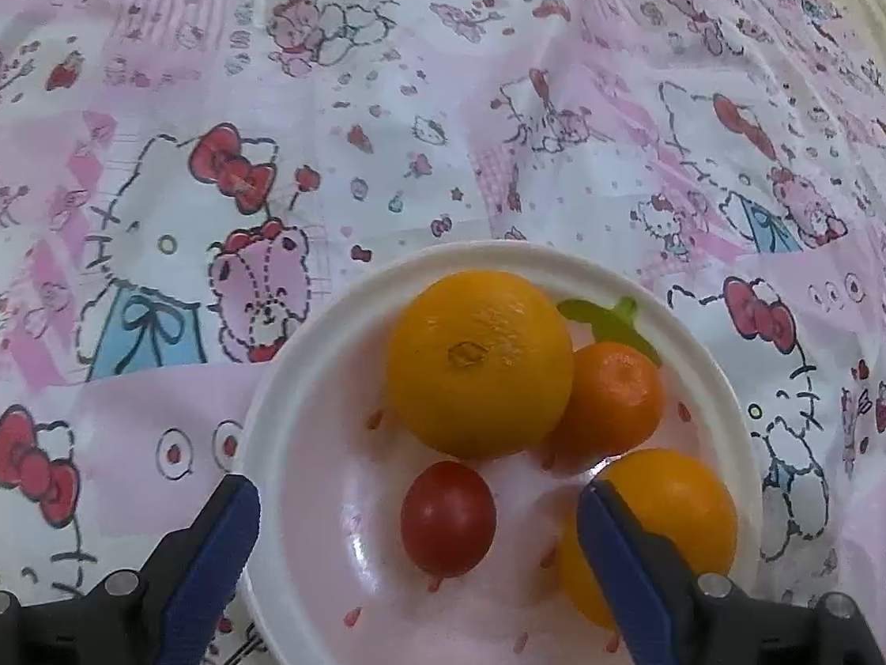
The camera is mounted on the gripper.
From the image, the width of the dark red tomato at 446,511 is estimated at 0.031 m.
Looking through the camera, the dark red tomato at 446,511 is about 0.148 m away.
